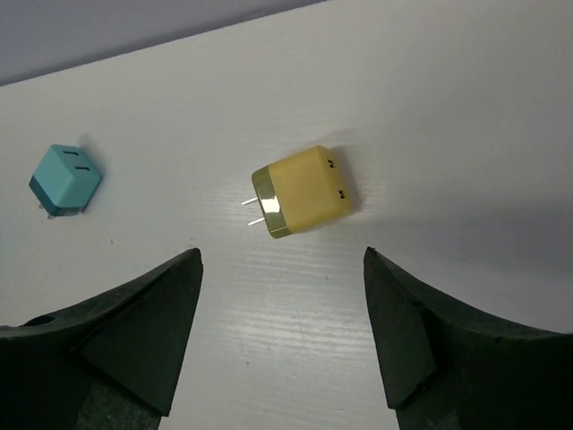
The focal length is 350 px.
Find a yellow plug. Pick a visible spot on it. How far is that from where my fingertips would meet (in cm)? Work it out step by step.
Where the fingertips would meet: pixel (281, 257), depth: about 14.9 cm
Yellow plug: pixel (301, 190), depth: about 18.9 cm
Forward = object depth - fingertip depth = 18.9 - 14.9 = 4.0 cm
Right of the fingertips: about 0.9 cm
Down from the fingertips: about -3.1 cm
Total distance = sqrt(forward^2 + right^2 + down^2) = sqrt(4.0^2 + 0.9^2 + (-3.1)^2) = 5.1 cm
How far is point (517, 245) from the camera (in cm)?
17.4
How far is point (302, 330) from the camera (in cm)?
22.6
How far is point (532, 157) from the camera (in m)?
0.168
